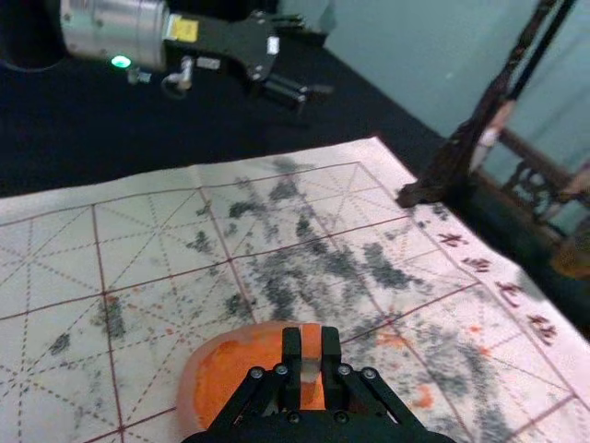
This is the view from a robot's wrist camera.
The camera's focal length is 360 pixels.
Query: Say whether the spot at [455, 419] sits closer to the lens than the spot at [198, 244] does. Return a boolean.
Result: True
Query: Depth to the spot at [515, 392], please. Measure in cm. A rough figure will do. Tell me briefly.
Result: Roughly 26 centimeters from the viewpoint.
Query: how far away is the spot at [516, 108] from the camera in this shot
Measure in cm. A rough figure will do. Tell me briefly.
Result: About 42 centimeters from the camera.
